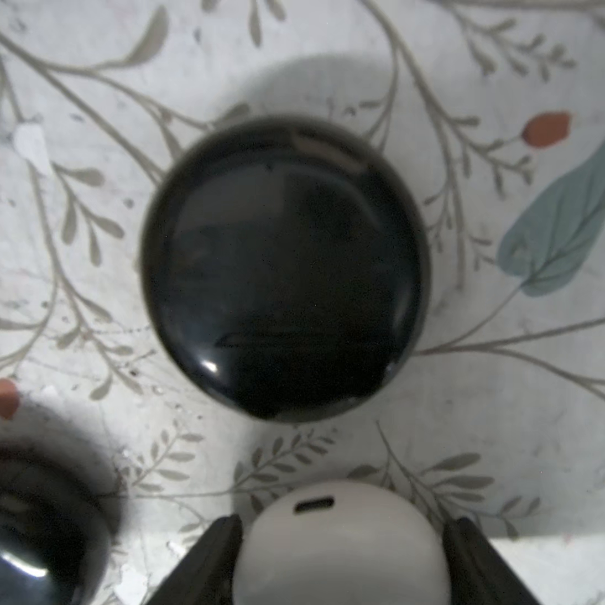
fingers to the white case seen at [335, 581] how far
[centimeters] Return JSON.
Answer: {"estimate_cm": 1.8}
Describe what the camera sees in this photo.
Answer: A glossy black rounded object sits on a pale surface printed with leaves and stems, and part of a similar dark object shows at the lower left. At the bottom edge there is a smooth white rounded object with a small dark slot, with dark gripper fingers on either side of it.
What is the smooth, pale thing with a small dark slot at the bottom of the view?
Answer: It is a rounded white object that looks like a plastic casing, possibly part of the gripper or held by it.
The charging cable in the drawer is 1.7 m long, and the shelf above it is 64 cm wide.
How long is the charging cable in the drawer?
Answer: 1.7 m
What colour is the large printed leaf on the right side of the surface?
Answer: The large printed leaf is a muted blue-green.
